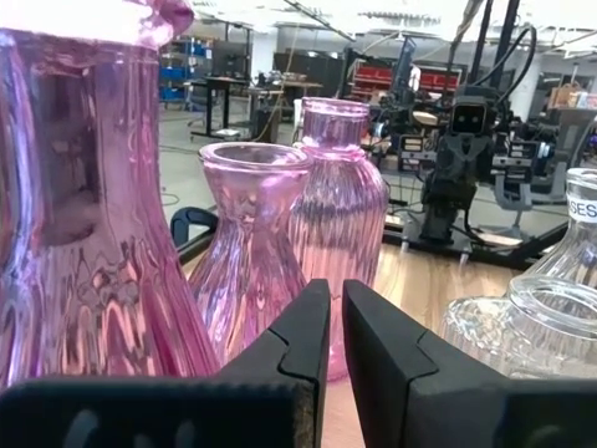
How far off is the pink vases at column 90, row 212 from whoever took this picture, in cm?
about 6.6 centimetres
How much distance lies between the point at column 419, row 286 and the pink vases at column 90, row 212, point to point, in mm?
about 605 millimetres
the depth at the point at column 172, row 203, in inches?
about 138.2 inches
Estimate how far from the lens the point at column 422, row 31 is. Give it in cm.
about 486.9 centimetres
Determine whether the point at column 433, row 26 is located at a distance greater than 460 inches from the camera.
nope
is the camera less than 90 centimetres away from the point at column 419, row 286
yep
